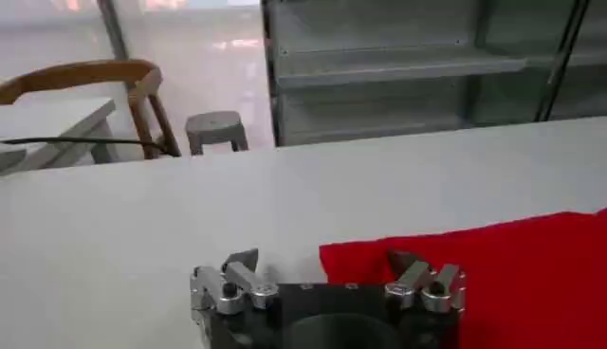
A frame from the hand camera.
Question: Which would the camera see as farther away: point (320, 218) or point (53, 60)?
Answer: Point (53, 60)

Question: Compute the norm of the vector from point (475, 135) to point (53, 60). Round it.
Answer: Approx. 184 cm

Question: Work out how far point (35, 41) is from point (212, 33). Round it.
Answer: Approx. 81 cm

